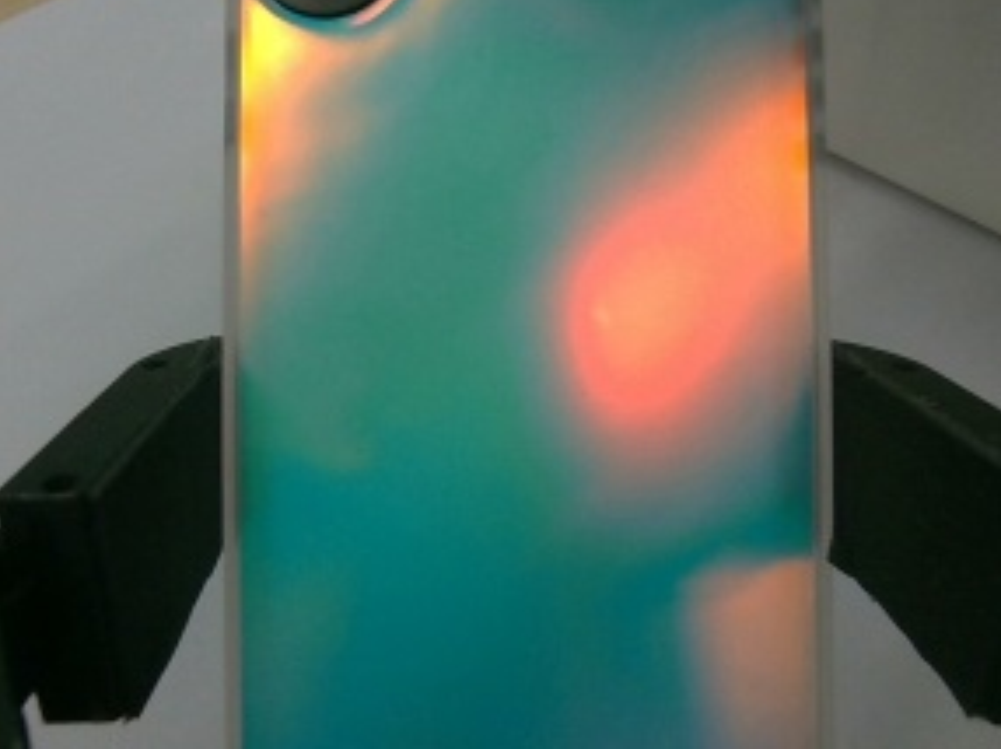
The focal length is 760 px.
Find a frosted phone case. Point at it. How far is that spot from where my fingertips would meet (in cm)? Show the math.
Where the fingertips would meet: pixel (519, 379), depth ≈ 11.4 cm
Frosted phone case: pixel (523, 337), depth ≈ 7.9 cm
Ahead = object depth − fingertip depth = 7.9 − 11.4 = -3.5 cm
Right of the fingertips ≈ -0.3 cm
Down from the fingertips ≈ -0.7 cm
Total distance = √(ahead² + right² + down²) = √((-3.5)² + (-0.3)² + (-0.7)²) = 3.6 cm
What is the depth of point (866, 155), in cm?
25.5
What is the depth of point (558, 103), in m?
0.079
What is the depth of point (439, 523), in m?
0.080
